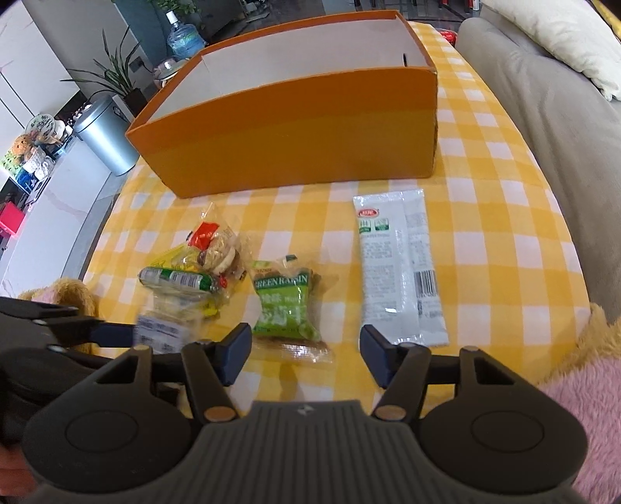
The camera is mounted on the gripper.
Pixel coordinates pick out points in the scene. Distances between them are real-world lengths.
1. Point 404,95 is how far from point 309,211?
5.2 in
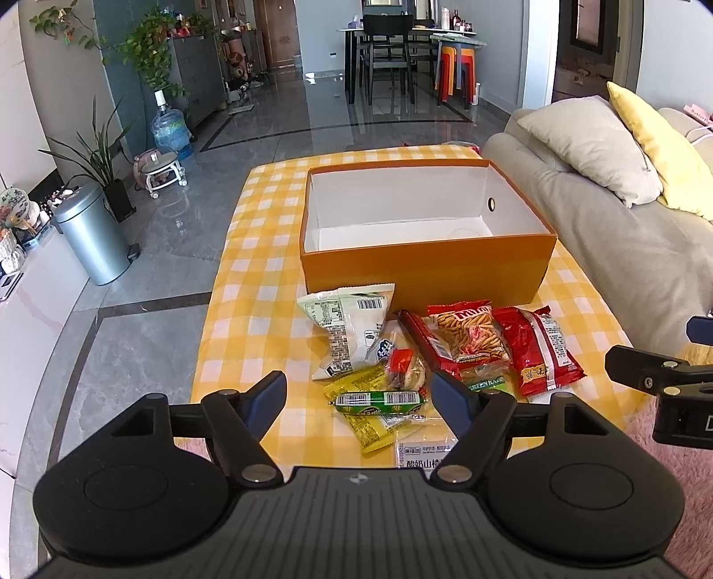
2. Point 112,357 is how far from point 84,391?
6.1 in
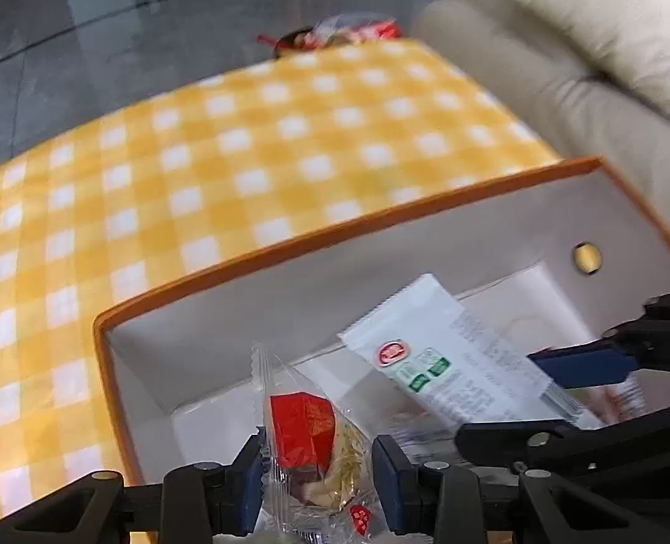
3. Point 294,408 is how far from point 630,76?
25.0 in
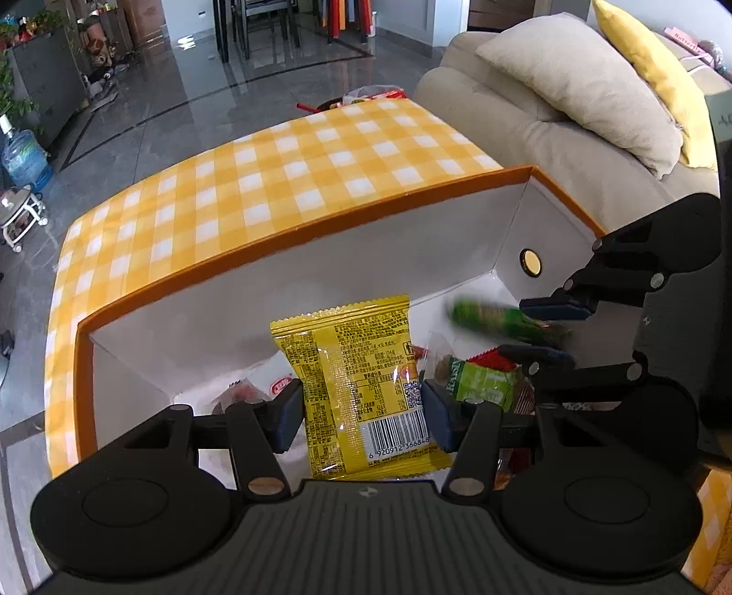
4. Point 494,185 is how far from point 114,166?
66.7 in
